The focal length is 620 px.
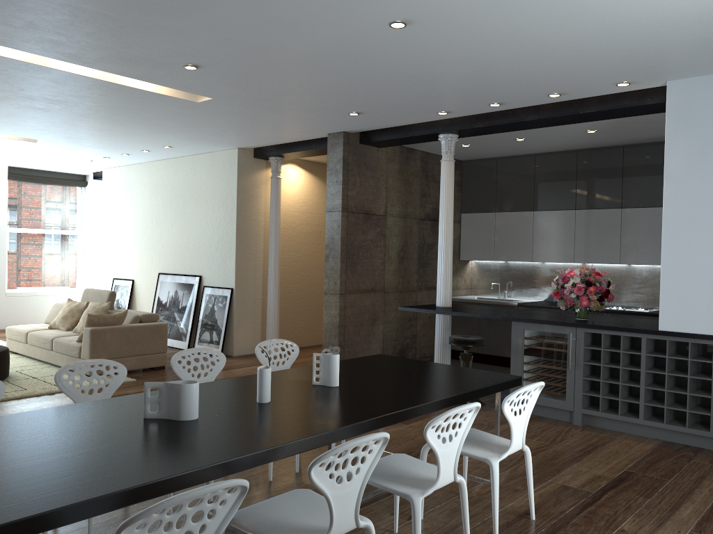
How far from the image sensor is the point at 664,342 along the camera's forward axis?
5410 millimetres

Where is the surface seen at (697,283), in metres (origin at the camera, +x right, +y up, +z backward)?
(2.72, -0.13, -4.93)

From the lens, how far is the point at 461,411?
2.86 m

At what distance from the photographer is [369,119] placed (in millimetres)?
6800

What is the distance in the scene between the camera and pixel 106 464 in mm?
2186

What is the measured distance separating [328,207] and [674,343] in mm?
4101

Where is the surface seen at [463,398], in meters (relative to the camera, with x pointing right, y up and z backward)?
(0.60, -0.74, -3.49)

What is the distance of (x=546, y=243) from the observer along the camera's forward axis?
8575mm

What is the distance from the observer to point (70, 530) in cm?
328

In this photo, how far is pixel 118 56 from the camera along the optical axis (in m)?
4.79

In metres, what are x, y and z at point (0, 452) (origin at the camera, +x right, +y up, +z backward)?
(-1.32, -0.69, -2.28)

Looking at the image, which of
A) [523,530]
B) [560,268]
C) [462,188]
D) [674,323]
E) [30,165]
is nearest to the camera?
[523,530]

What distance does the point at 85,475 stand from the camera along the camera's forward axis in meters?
2.07

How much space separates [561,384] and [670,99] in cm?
264

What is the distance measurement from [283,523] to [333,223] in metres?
5.37

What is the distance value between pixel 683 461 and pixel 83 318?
273 inches

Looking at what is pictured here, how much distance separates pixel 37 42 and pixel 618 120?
550 centimetres

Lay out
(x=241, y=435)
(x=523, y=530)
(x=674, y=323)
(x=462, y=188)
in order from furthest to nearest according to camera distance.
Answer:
(x=462, y=188) → (x=674, y=323) → (x=523, y=530) → (x=241, y=435)

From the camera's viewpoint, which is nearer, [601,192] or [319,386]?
[319,386]

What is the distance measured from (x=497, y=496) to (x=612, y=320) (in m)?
3.20

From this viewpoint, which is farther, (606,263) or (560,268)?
(560,268)

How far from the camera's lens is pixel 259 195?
359 inches

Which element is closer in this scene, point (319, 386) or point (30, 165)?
point (319, 386)
